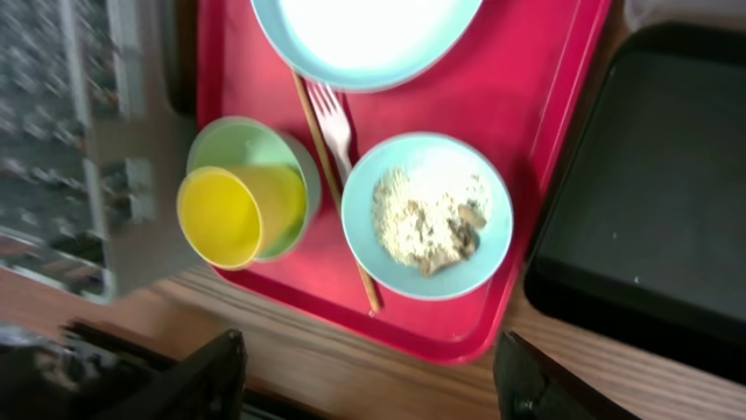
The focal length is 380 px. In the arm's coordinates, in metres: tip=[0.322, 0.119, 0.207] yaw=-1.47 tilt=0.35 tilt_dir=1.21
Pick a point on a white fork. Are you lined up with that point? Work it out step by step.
White fork: at (324, 103)
Spot straight below the gripper: (456, 186)
Error right in the picture ≈ -0.110 m
Error up in the picture ≈ 0.058 m
Picture right, in the arm's axes = (cos(yaw), sin(yaw)) = (cos(-1.47), sin(-1.47)) = (0.101, -0.995)
Picture up, in the arm's axes = (-sin(yaw), cos(yaw)) = (0.995, 0.101)
Move = error right * picture right + error up * picture up = -0.110 * (0.101, -0.995) + 0.058 * (0.995, 0.101) = (0.047, 0.115) m
Target = tip + move = (0.322, 0.119) + (0.047, 0.115) = (0.369, 0.234) m
Length of the move = sqrt(0.047^2 + 0.115^2) = 0.124 m
Lined up (within 0.02 m)? 0.124 >= 0.02, so no
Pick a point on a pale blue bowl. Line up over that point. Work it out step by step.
Pale blue bowl: at (434, 151)
Spot straight below the gripper: (456, 186)
Error right in the picture ≈ -0.015 m
Error up in the picture ≈ 0.027 m
Picture right, in the arm's axes = (cos(yaw), sin(yaw)) = (cos(-1.47), sin(-1.47)) = (0.101, -0.995)
Picture up, in the arm's axes = (-sin(yaw), cos(yaw)) = (0.995, 0.101)
Move = error right * picture right + error up * picture up = -0.015 * (0.101, -0.995) + 0.027 * (0.995, 0.101) = (0.025, 0.018) m
Target = tip + move = (0.322, 0.119) + (0.025, 0.018) = (0.347, 0.137) m
Length of the move = sqrt(0.025^2 + 0.018^2) = 0.031 m
Already lined up (within 0.02 m)? 0.031 >= 0.02, so no
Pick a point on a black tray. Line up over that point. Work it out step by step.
Black tray: at (635, 274)
Spot straight below the gripper: (456, 186)
Error right in the picture ≈ 0.128 m
Error up in the picture ≈ -0.057 m
Picture right, in the arm's axes = (cos(yaw), sin(yaw)) = (cos(-1.47), sin(-1.47)) = (0.101, -0.995)
Picture up, in the arm's axes = (-sin(yaw), cos(yaw)) = (0.995, 0.101)
Move = error right * picture right + error up * picture up = 0.128 * (0.101, -0.995) + (-0.057) * (0.995, 0.101) = (-0.044, -0.133) m
Target = tip + move = (0.322, 0.119) + (-0.044, -0.133) = (0.278, -0.014) m
Length of the move = sqrt((-0.044)^2 + (-0.133)^2) = 0.140 m
Already lined up (within 0.02 m)? 0.140 >= 0.02, so no
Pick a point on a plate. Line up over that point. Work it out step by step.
Plate: at (358, 44)
Spot straight below the gripper: (456, 186)
Error right in the picture ≈ -0.080 m
Error up in the picture ≈ 0.101 m
Picture right, in the arm's axes = (cos(yaw), sin(yaw)) = (cos(-1.47), sin(-1.47)) = (0.101, -0.995)
Picture up, in the arm's axes = (-sin(yaw), cos(yaw)) = (0.995, 0.101)
Move = error right * picture right + error up * picture up = -0.080 * (0.101, -0.995) + 0.101 * (0.995, 0.101) = (0.092, 0.090) m
Target = tip + move = (0.322, 0.119) + (0.092, 0.090) = (0.414, 0.209) m
Length of the move = sqrt(0.092^2 + 0.090^2) = 0.129 m
Already lined up (within 0.02 m)? 0.129 >= 0.02, so no
